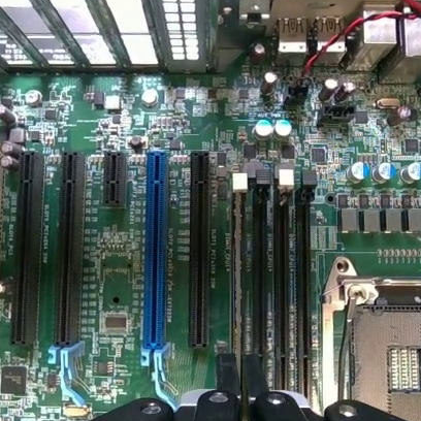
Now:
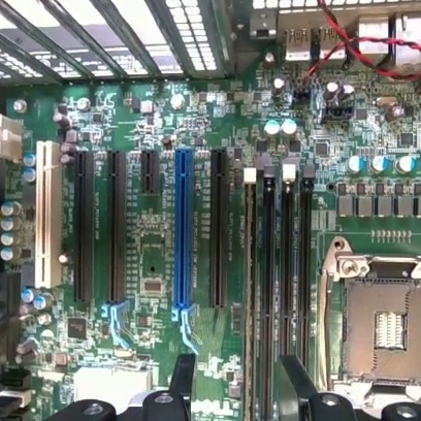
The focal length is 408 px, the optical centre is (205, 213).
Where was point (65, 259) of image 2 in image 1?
[1, 289]
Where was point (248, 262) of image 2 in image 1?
[236, 289]
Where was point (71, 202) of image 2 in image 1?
[13, 216]
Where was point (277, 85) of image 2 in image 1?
[268, 79]
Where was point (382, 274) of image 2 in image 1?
[393, 301]
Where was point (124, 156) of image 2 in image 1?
[83, 159]
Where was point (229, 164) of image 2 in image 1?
[211, 171]
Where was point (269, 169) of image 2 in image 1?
[263, 174]
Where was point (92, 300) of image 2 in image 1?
[35, 342]
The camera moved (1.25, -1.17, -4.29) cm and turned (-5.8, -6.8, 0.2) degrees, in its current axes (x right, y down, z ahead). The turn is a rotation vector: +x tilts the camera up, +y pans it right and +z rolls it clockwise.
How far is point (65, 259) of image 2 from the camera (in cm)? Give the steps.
In image 1: (1, 289)
Lens distortion: small
Corrected for the turn = (1, 289) rotated by (5.8, 6.8, -0.2) degrees = (61, 245)
Parallax in y = 245 - 259 = -14 px
Pixels from centre = 245 - 213 = 32 px
Depth = (focal length * move down - pixels from centre * move ahead) / parallax = (408 * (-1.17) - 32 * (-4.29)) / (-14) = (-477.36 - (-137.28)) / (-14) = -340.08 / (-14) = 24.3 cm
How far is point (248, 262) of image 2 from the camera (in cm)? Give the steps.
In image 1: (236, 289)
Lens distortion: small
Corrected for the turn = (236, 289) rotated by (5.8, 6.8, -0.2) degrees = (285, 248)
Parallax in x = 285 - 248 = 37 px
Pixels from centre = 285 - 205 = 80 px
Depth = (focal length * move right - pixels from centre * move ahead) / parallax = (408 * 1.25 - 80 * (-4.29)) / 37 = (510 - (-343.2)) / 37 = 853.2 / 37 = 23.1 cm
